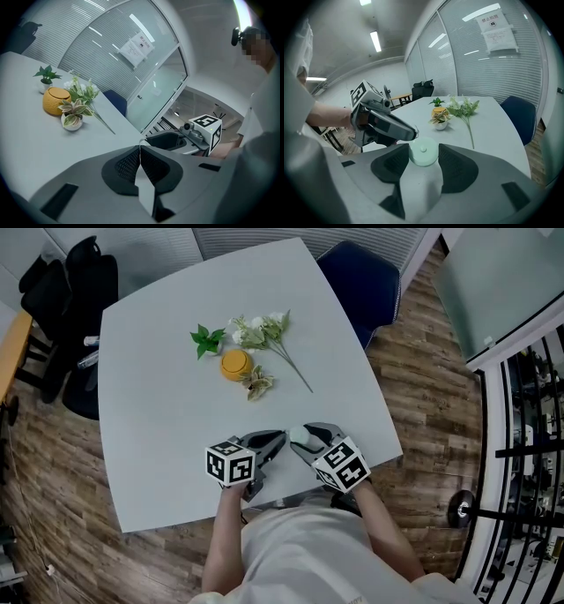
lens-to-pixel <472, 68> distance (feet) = 2.1
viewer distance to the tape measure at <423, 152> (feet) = 0.3
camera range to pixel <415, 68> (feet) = 7.5
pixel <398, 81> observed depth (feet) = 11.9
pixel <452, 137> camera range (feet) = 0.8
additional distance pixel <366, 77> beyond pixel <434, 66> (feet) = 5.2
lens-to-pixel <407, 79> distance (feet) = 12.5
